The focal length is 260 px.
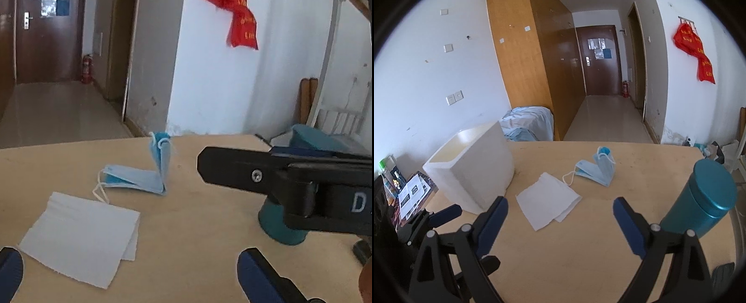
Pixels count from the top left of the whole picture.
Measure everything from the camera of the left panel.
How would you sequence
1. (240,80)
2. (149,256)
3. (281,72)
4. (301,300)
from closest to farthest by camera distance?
(301,300)
(149,256)
(240,80)
(281,72)

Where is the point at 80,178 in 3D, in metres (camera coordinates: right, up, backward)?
(-0.158, -0.039, -0.363)

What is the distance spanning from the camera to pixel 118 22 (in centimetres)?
255.7

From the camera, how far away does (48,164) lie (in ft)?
1.23

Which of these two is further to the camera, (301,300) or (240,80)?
(240,80)

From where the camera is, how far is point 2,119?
2.09m

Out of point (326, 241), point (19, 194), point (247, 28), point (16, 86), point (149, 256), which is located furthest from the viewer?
point (16, 86)

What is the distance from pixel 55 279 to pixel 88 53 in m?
3.96

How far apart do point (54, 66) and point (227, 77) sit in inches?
111.89

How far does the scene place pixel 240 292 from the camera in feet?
0.82

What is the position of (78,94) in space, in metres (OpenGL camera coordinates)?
(-1.354, 0.751, -3.059)

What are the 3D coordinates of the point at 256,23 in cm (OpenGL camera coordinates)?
(56.2, 93.3, -170.4)

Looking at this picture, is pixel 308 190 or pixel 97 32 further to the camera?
pixel 97 32

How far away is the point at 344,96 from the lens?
1802 millimetres

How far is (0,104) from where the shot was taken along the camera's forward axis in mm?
2041

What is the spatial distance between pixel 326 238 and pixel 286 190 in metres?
0.37

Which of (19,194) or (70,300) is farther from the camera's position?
(19,194)

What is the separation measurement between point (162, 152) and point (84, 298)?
0.20 metres

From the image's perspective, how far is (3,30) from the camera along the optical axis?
2.09m

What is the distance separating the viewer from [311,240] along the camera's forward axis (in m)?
0.35

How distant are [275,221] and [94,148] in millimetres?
330

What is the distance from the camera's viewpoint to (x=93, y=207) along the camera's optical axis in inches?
11.89

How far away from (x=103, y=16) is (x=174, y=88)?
81.53 inches
